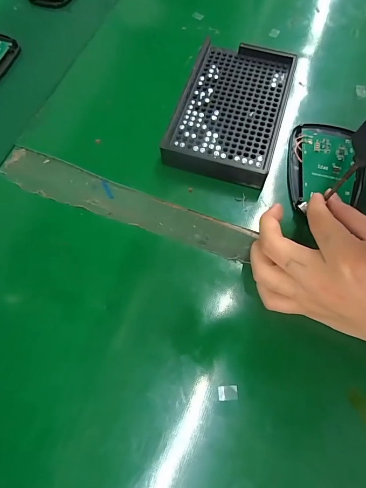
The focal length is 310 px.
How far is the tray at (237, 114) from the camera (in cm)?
28.1
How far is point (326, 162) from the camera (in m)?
0.26
